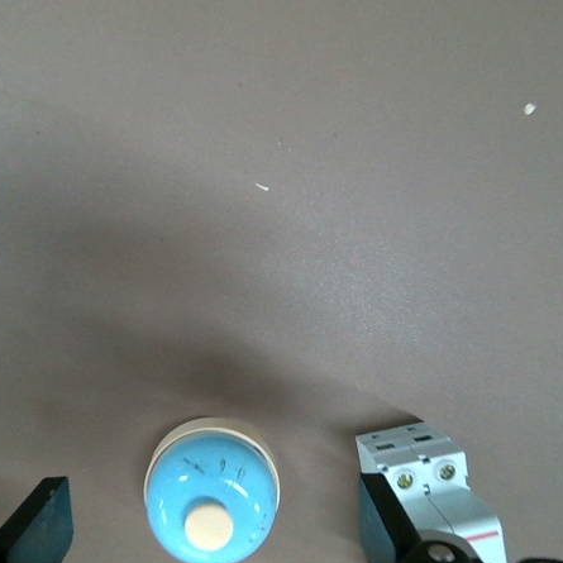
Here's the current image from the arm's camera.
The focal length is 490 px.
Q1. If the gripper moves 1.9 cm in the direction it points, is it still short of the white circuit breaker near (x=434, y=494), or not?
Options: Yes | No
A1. Yes

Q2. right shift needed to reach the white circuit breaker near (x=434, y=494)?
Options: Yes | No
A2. Yes

